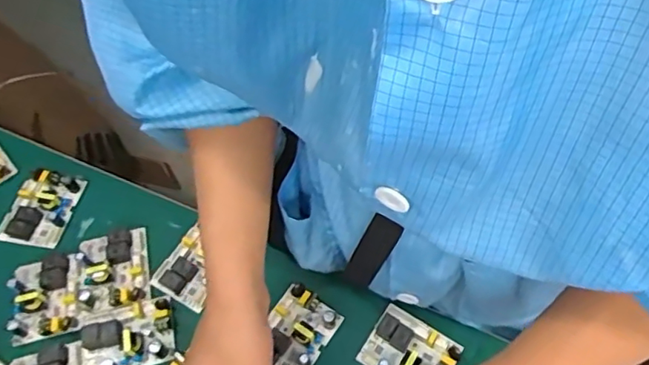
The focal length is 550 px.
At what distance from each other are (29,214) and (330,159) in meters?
0.420

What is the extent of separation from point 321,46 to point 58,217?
17.05 inches

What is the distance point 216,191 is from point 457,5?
247 millimetres

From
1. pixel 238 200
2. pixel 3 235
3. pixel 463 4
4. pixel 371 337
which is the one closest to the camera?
pixel 463 4

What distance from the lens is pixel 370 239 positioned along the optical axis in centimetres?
41.1

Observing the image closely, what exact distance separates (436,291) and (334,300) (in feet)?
0.403

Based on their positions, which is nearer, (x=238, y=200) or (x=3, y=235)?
(x=238, y=200)

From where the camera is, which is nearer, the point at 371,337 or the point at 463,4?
the point at 463,4

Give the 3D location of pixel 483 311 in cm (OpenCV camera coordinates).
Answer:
(13.4, 10.6, 45.7)

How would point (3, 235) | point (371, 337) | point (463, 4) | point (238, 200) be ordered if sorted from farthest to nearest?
point (3, 235)
point (371, 337)
point (238, 200)
point (463, 4)

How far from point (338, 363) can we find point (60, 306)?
277mm

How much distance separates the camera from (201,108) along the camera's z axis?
0.354 m

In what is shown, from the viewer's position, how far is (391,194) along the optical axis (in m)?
0.289

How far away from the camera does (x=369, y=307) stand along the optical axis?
0.548 meters

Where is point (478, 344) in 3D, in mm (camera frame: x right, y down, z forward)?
(149, 154, 528)

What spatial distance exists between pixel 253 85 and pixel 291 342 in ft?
0.998

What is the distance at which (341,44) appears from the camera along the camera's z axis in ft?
0.928

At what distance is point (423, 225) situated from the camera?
30.0 cm

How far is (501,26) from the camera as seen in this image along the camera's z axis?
18.1 cm

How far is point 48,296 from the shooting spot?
57.4 cm

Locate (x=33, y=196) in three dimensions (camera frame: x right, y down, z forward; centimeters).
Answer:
(-31.2, 1.4, 63.3)

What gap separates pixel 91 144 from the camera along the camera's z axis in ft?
3.570
